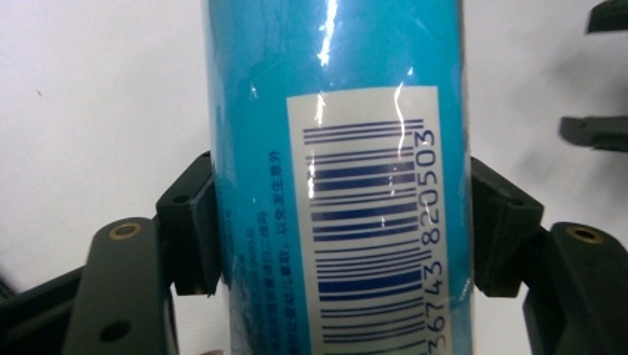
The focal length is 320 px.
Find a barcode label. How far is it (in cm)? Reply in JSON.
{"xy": [366, 222], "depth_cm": 6.1}
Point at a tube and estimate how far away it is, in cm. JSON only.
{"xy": [252, 148], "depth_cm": 6.4}
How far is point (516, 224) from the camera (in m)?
0.073
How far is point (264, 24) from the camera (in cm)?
6.0
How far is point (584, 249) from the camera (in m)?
0.064
